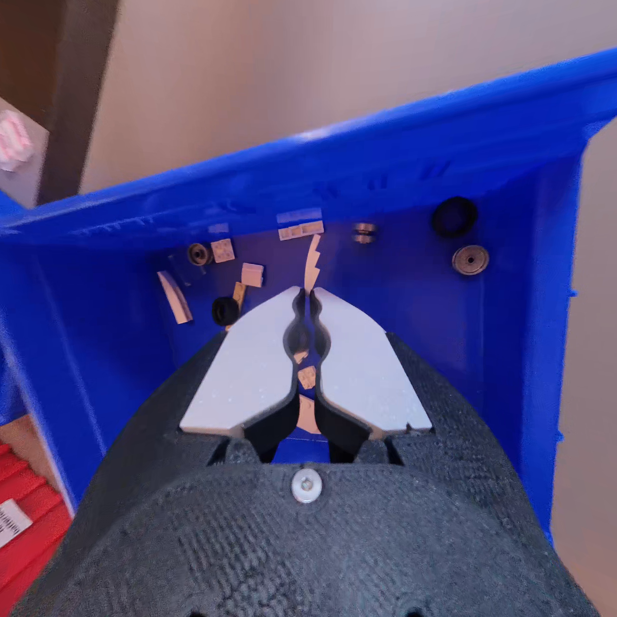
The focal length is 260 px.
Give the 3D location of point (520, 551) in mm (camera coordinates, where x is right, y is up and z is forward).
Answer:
(37, -42, 45)

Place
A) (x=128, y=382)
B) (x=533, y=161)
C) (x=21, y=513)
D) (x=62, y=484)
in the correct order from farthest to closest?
1. (x=21, y=513)
2. (x=128, y=382)
3. (x=62, y=484)
4. (x=533, y=161)

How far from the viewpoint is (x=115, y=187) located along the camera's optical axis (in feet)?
0.337

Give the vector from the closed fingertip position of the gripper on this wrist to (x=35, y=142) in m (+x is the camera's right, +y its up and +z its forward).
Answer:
(-0.248, 0.142, 0.091)

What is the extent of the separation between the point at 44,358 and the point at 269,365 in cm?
17.6

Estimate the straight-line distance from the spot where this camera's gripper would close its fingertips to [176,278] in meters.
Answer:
0.143

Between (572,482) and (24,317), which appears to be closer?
(24,317)

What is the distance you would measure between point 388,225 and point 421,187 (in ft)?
0.142

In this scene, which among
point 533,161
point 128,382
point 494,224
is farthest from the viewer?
point 128,382

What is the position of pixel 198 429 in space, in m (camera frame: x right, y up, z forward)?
(-0.027, -0.030, 0.064)

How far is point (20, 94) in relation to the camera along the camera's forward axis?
22.7 cm

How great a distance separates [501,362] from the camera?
153 millimetres

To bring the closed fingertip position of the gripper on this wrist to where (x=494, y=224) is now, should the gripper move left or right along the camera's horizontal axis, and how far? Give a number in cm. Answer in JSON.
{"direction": "right", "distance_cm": 10.5}

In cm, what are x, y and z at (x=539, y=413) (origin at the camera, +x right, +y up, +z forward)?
(11.7, -5.3, 13.1)

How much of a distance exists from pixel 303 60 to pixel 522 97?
0.501 feet

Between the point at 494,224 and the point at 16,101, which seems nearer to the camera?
the point at 494,224

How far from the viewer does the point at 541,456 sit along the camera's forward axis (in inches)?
5.33

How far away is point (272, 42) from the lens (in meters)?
0.166

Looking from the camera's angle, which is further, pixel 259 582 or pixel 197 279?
pixel 197 279

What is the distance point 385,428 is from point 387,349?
1.17 inches

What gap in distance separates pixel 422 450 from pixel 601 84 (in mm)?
99

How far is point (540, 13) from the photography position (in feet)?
0.428

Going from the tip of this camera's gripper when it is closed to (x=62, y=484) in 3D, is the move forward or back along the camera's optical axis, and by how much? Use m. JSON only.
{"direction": "forward", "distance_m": 0.026}

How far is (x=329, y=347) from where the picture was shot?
92 mm

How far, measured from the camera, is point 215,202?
0.392 ft

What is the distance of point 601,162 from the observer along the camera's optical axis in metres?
0.138

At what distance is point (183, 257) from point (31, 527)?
35.6 centimetres
